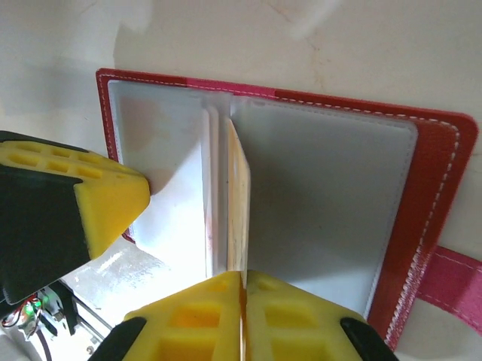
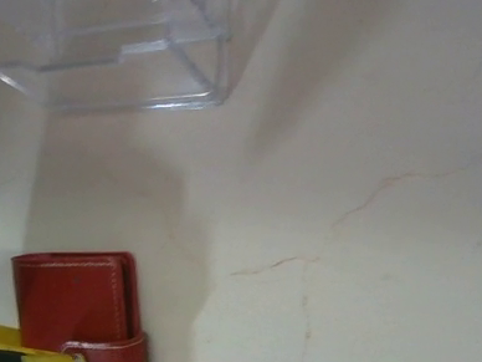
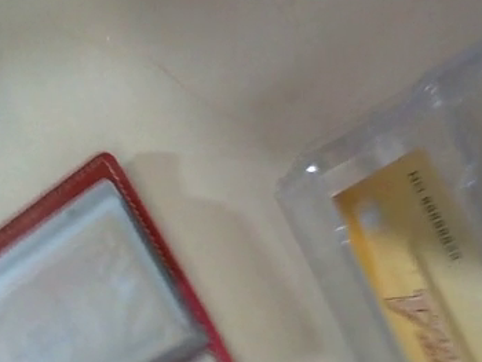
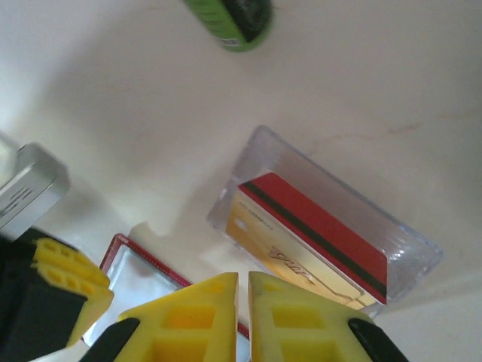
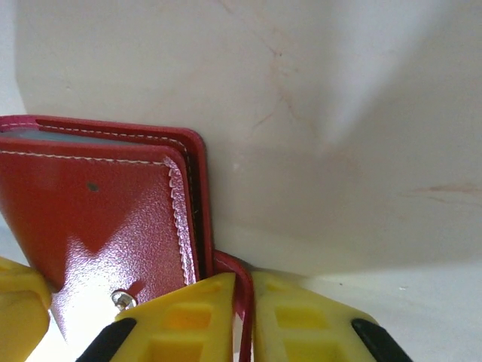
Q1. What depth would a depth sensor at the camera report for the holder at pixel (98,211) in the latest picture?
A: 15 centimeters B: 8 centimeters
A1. B

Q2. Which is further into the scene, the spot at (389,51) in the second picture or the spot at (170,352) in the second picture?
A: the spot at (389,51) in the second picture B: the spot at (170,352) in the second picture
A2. B

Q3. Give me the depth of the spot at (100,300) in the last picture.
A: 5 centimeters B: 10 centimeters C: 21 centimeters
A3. B

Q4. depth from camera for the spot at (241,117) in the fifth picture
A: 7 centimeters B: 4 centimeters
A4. A

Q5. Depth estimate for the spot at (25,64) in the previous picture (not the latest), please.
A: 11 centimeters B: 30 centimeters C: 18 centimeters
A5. B

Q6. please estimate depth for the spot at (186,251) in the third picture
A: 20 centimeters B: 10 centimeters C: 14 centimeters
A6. A

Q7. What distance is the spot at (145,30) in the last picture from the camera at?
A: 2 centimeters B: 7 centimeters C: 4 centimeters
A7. B

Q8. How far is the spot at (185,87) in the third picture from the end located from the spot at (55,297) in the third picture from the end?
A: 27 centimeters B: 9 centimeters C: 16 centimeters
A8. B

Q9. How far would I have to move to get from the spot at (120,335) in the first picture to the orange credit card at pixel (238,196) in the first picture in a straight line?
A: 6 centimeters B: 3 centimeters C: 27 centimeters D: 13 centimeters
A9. A

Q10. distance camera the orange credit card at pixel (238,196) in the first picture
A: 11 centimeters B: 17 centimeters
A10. A

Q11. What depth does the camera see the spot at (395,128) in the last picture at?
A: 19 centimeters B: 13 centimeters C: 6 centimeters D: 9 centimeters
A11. C

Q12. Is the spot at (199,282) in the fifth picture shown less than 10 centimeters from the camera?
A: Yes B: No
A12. A

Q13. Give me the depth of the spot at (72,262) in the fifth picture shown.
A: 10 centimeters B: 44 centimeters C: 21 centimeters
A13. A

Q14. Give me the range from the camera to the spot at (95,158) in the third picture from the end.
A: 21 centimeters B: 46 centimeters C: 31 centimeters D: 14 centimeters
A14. A

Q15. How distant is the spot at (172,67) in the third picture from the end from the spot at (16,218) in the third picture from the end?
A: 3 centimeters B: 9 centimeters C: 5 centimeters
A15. B

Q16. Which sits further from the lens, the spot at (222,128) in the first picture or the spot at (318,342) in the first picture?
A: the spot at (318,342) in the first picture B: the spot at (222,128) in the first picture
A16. B

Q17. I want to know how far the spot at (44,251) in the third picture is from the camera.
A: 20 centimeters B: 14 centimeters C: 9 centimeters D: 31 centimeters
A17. A

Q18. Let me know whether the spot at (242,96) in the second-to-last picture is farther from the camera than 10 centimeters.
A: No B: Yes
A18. B

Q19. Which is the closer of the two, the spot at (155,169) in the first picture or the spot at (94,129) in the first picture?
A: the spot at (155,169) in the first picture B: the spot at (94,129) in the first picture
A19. A

